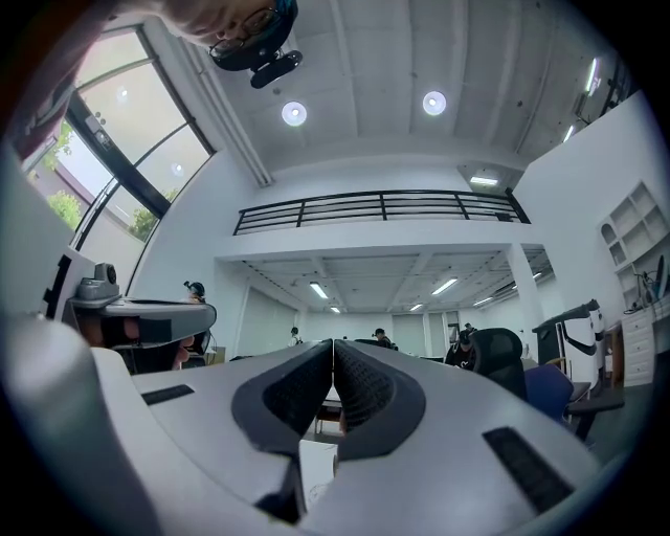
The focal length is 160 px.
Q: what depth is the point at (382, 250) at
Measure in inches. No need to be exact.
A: I'd say 87 in.
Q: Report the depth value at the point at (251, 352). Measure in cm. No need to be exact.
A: Somewhere near 343 cm.
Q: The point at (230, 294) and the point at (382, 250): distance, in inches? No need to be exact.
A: Roughly 123 in.
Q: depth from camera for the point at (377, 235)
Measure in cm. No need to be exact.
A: Close to 217 cm.
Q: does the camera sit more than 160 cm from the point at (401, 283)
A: yes
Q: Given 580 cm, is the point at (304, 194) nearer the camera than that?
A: yes
